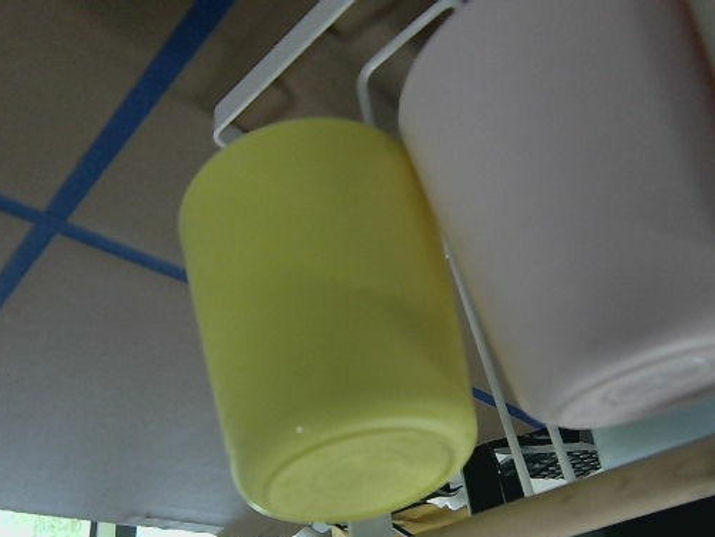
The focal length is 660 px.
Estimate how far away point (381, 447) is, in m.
0.144
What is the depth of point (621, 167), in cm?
11.5
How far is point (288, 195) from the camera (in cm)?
15.0
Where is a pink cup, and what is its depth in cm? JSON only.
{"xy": [578, 200], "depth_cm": 11.8}
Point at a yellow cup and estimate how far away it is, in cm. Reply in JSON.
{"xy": [325, 315], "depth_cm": 14.1}
